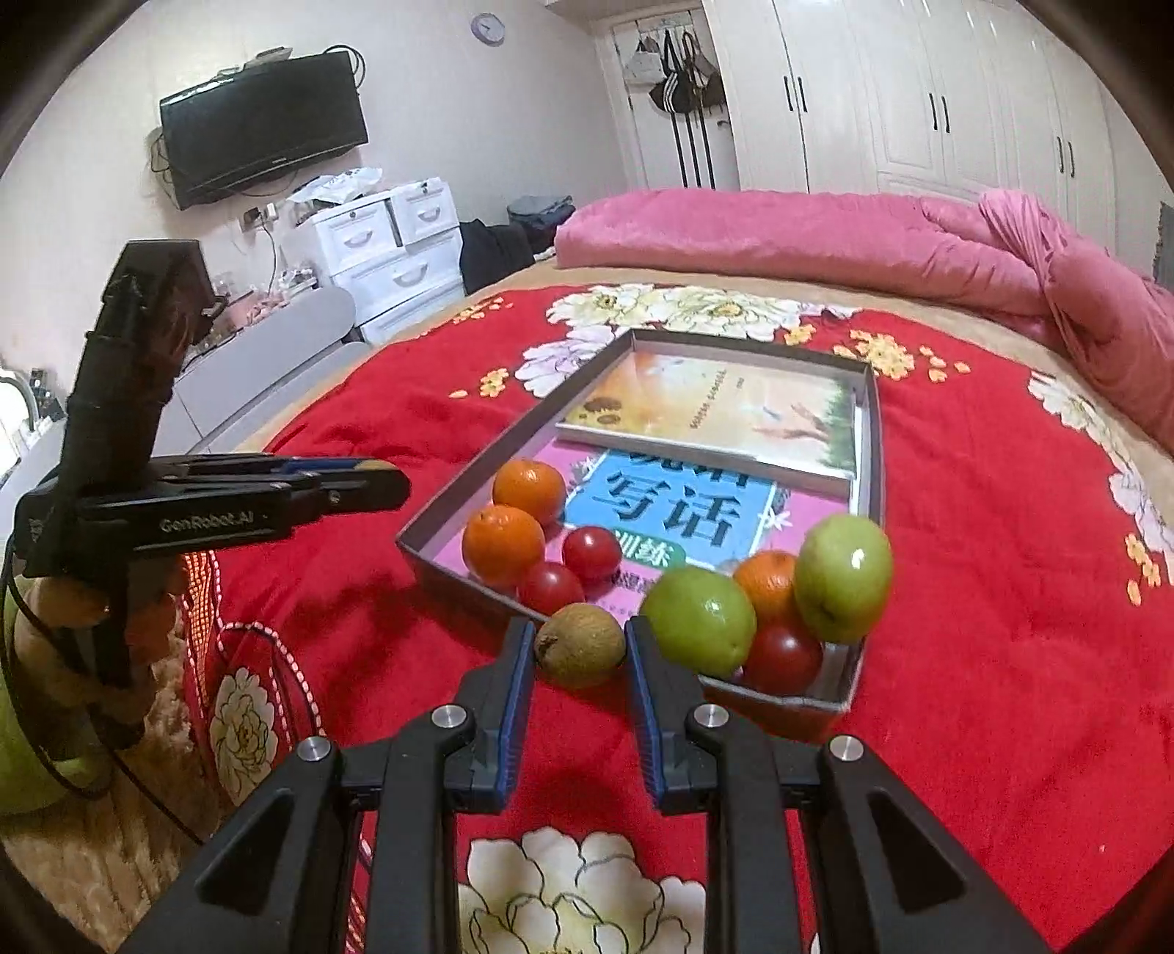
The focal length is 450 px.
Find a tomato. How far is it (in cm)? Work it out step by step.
Location: (593, 555)
Edge pixels: (571, 532), (614, 574)
Size in the image = √((614 − 571)² + (574 − 532)²) = 60 px
Actual size ≈ 2.8 cm
Depth = focal length × actual size ÷ size in the image = 450 × 2.8 ÷ 60 = 21.0 cm
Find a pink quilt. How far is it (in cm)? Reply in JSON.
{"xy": [735, 233], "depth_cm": 60.2}
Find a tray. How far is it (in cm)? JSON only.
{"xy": [430, 541], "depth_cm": 24.4}
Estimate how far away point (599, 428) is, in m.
0.302
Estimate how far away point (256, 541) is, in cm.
11.7
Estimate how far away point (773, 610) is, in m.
0.163
